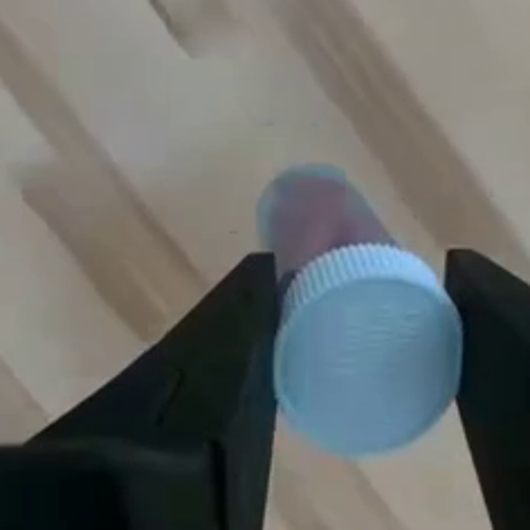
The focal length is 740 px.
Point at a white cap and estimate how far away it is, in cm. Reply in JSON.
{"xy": [367, 342], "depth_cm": 9.4}
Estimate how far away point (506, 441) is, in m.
0.081
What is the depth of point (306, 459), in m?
0.199
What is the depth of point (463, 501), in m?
0.199
